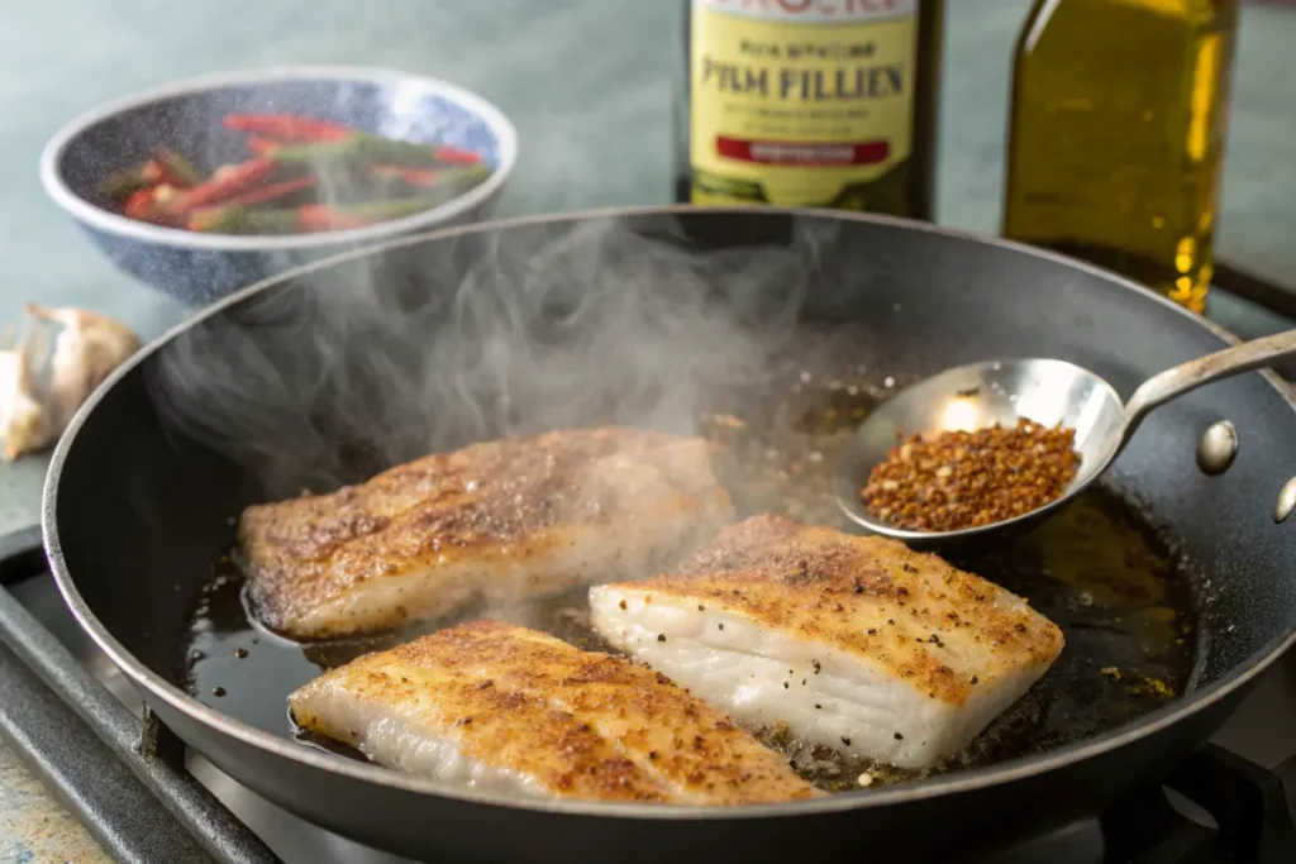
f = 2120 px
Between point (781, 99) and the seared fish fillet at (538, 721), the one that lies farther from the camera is point (781, 99).
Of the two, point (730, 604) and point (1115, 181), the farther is point (1115, 181).
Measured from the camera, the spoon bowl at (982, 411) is 0.514 m away.
